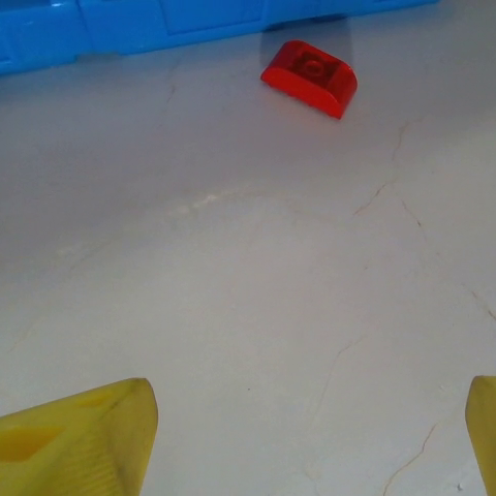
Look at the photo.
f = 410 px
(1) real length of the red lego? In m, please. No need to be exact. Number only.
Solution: 0.06
